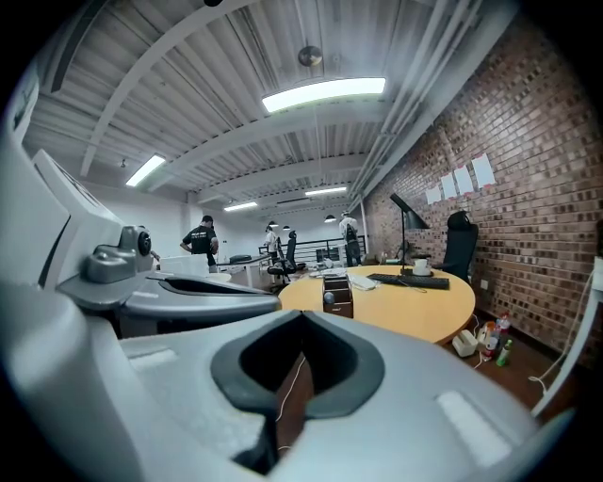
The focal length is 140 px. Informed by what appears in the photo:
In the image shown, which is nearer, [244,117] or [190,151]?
[244,117]

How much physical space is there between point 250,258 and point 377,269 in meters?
2.523

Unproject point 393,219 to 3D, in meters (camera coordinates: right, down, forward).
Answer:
(2.162, -0.493, 3.086)

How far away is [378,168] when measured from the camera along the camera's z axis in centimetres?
329.2

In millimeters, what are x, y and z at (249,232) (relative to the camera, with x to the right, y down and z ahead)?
(-2150, -327, 5451)

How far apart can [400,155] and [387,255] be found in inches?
99.13

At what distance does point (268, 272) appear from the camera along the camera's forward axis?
2779mm

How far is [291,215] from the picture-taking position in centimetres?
525.8

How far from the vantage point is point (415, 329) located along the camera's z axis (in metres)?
0.301

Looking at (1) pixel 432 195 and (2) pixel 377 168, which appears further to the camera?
(2) pixel 377 168

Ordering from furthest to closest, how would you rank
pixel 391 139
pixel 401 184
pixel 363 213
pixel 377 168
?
pixel 363 213 → pixel 377 168 → pixel 401 184 → pixel 391 139

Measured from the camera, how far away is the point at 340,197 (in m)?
5.073

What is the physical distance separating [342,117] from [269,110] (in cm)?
112.0

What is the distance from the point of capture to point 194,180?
323.3 cm

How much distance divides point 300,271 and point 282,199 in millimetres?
2674

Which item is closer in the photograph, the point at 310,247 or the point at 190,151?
the point at 190,151

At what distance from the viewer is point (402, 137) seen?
200.0cm

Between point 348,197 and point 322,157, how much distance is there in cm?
223.1

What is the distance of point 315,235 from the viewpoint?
5.196 metres

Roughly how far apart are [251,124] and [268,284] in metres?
3.464

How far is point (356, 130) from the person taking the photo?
2.300 m

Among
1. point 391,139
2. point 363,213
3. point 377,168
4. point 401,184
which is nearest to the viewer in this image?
point 391,139

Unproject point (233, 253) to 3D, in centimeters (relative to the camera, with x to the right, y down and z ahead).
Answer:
(-285.1, 54.7, 544.1)
